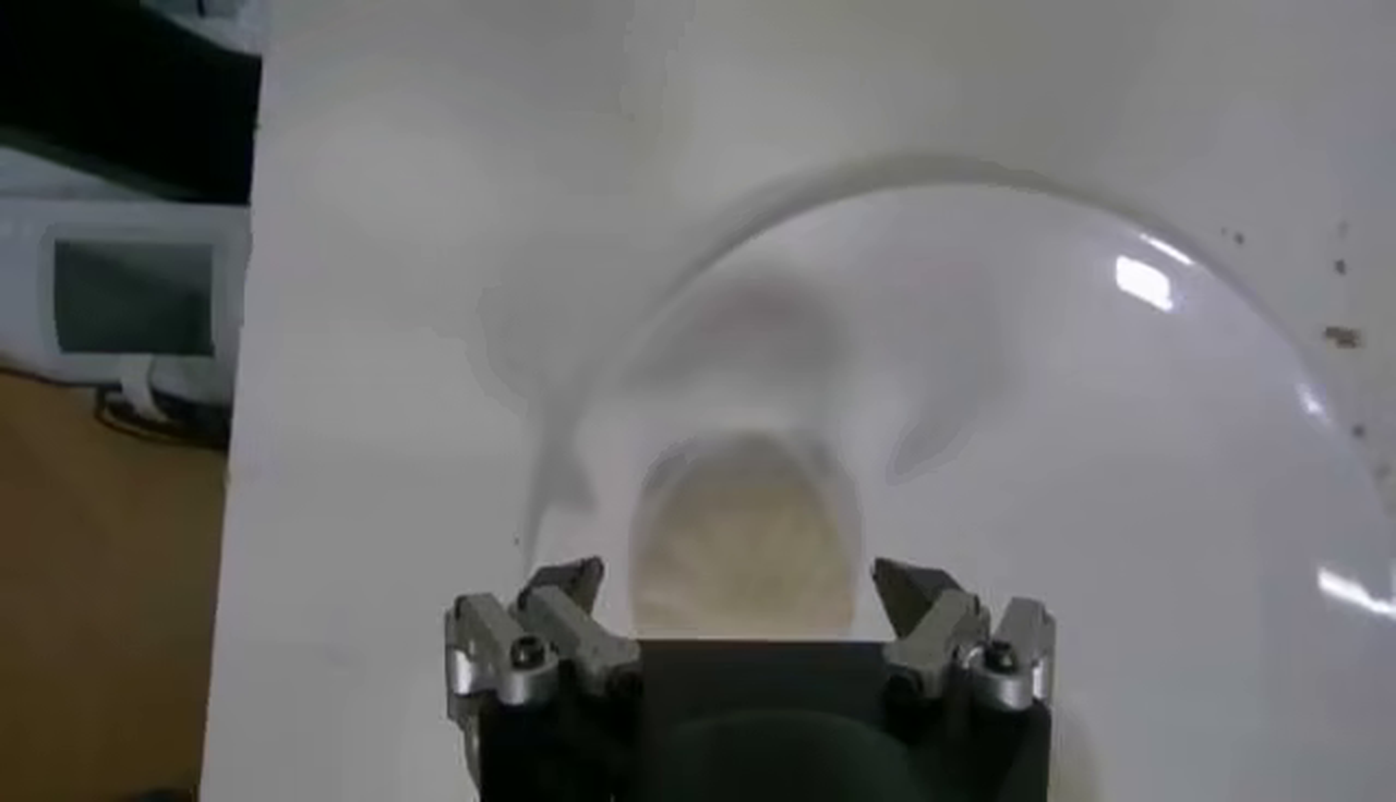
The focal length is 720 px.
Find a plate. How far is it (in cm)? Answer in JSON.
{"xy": [1091, 439], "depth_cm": 28.1}
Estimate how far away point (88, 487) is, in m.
0.970
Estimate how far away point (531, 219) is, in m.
0.287
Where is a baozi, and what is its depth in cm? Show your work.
Location: (738, 545)
Edge pixels: (633, 535), (860, 535)
Apparent size = 860 - 633 = 227 px
Physical size ≈ 8.8 cm
Depth = focal length · physical size / apparent size = 720 · 8.8 / 227 = 27.9 cm
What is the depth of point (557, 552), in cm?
26.5
